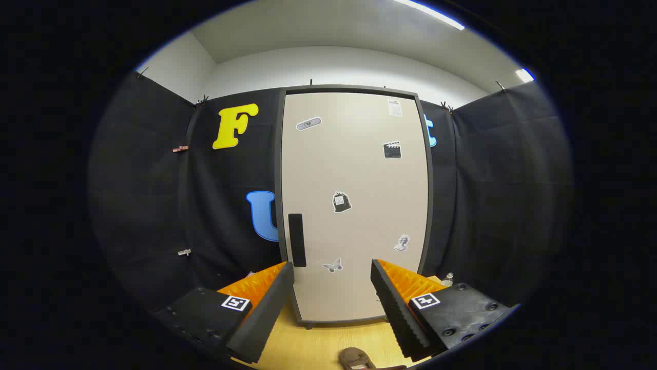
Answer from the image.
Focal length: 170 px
Is the distance from the camera to the black vertical handle located at x=296, y=239 smaller than the distance from the camera to point x=471, y=143? True or false?
true

At what distance from the camera does the tall beige shoe cabinet located at x=353, y=205 appear, in mm? Leave out the unit.
369

Quick check: how far is the tall beige shoe cabinet located at x=353, y=205 from the black vertical handle located at x=296, y=239, in mm? Leave out the unit.
158

